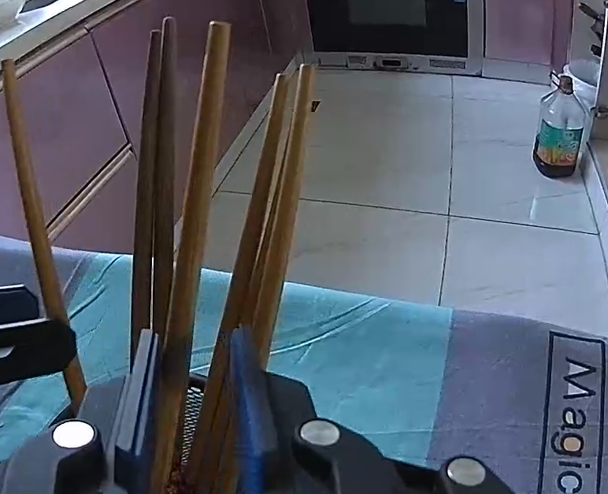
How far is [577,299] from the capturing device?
1172 millimetres

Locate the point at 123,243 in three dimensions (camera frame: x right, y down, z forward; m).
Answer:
(-0.440, -0.006, 1.127)

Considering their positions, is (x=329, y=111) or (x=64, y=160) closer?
(x=64, y=160)

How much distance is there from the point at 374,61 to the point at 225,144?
3.322 feet

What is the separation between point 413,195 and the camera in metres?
1.542

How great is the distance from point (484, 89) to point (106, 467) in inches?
89.46

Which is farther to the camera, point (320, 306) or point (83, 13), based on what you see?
point (83, 13)

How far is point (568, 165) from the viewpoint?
4.923 feet

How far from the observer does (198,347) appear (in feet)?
0.954

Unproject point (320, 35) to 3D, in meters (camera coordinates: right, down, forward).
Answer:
(0.115, -1.015, 2.208)

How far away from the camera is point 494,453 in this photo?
0.225 m

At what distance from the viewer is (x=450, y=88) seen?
206.3 centimetres

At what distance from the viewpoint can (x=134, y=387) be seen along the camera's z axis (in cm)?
9.0

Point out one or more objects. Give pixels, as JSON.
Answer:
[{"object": "chopsticks", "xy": [190, 248]}]

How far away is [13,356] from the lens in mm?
117

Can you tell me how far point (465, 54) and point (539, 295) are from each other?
1339 mm

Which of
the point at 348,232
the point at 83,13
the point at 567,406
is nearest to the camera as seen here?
the point at 567,406

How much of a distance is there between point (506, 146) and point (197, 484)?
5.921 feet
